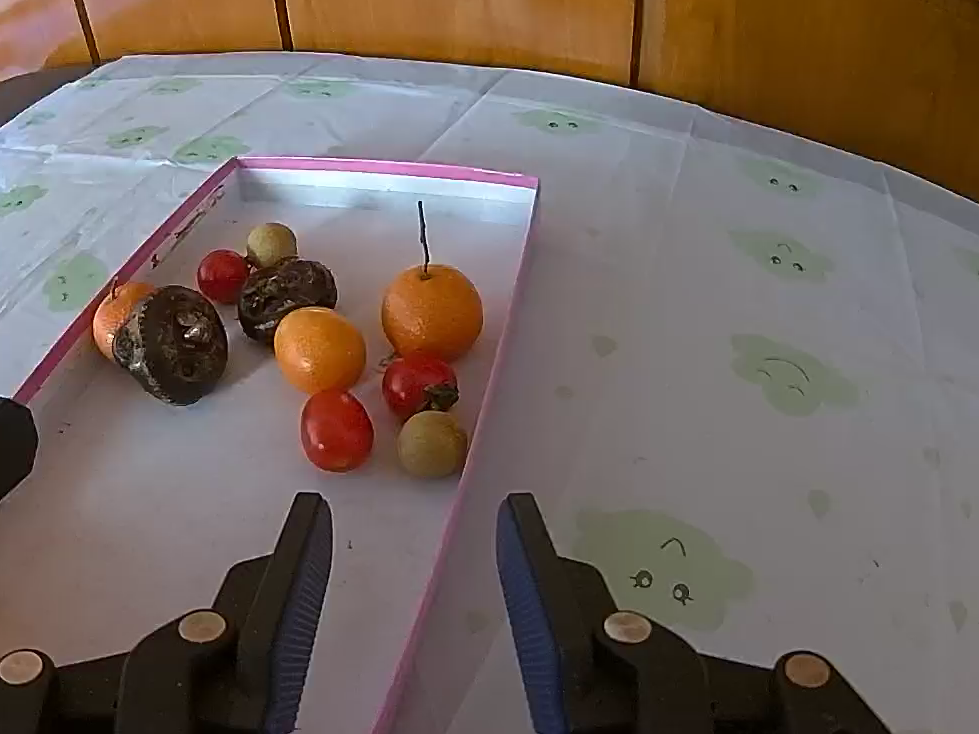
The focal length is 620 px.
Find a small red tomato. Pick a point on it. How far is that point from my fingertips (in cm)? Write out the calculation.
Where the fingertips would meet: pixel (419, 515), depth ≈ 12.9 cm
Small red tomato: pixel (334, 426), depth ≈ 21.2 cm
Ahead = object depth − fingertip depth = 21.2 − 12.9 = 8.3 cm
Right of the fingertips ≈ -2.9 cm
Down from the fingertips ≈ -0.8 cm
Distance = √(ahead² + right² + down²) = √(8.3² + (-2.9)² + (-0.8)²) = 8.8 cm
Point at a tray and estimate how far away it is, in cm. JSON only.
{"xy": [128, 521], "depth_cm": 21.1}
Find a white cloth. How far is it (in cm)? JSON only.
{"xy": [923, 449], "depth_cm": 20.8}
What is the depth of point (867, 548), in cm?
18.2
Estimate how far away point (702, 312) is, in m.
0.277
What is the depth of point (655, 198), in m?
0.348
